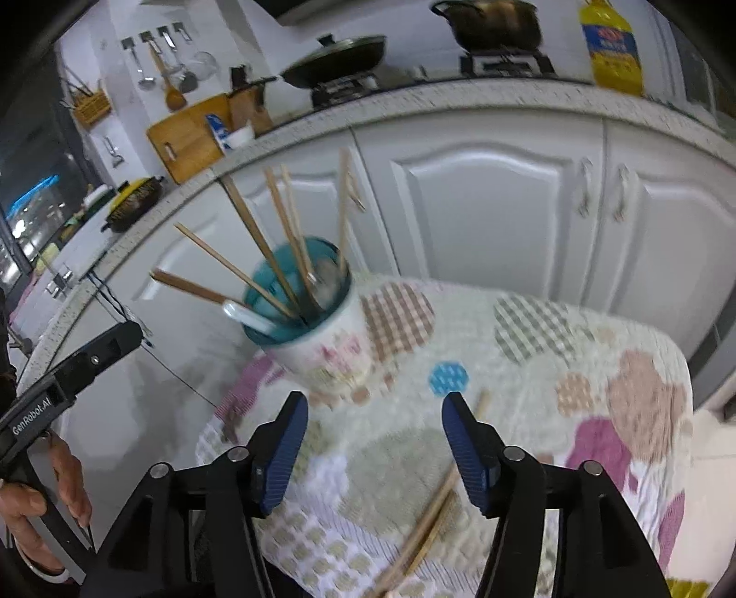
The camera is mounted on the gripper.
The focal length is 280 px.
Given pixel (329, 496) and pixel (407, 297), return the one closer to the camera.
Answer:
pixel (329, 496)
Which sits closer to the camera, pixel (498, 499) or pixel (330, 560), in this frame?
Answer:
pixel (498, 499)
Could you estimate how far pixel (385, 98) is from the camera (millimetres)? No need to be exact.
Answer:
339
